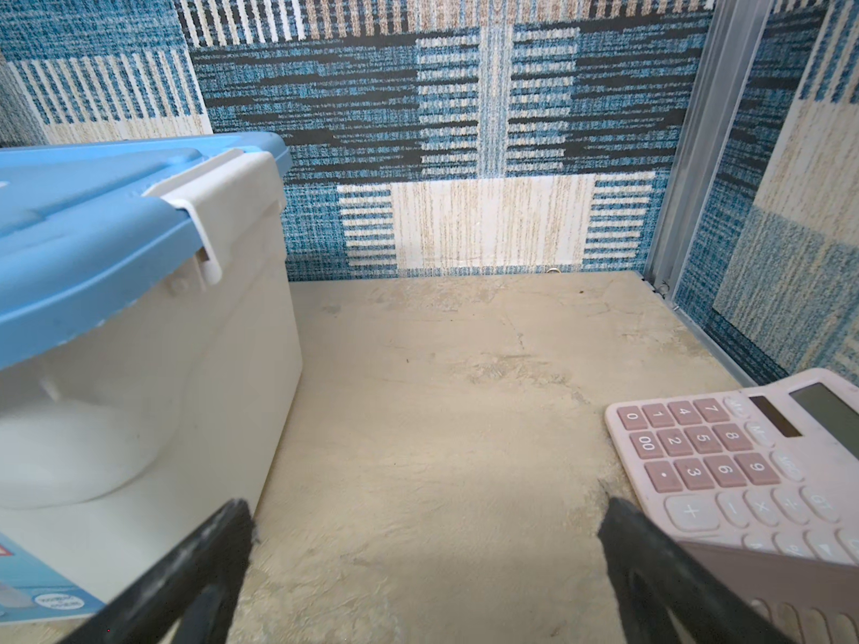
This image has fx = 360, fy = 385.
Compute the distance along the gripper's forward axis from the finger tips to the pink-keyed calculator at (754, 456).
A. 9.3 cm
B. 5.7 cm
A. 9.3 cm
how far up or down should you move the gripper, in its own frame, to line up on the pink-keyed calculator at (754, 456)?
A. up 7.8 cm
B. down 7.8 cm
B. down 7.8 cm
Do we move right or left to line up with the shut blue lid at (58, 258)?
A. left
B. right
A. left
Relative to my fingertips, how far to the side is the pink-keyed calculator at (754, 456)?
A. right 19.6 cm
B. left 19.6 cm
A. right 19.6 cm
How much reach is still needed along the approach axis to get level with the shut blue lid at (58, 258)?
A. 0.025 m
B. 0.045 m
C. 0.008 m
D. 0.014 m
A. 0.025 m
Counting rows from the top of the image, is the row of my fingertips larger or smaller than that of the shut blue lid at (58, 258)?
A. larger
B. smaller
A. larger
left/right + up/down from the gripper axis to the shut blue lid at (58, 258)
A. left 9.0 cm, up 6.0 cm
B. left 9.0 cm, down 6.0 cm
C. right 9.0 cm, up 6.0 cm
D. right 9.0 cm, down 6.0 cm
A. left 9.0 cm, up 6.0 cm
